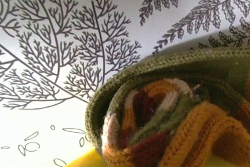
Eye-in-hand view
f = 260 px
Q: Lateral shift needed to align the end effector with the partly rolled green sock seen at 197,116 in millimetres?
A: right by 12 mm
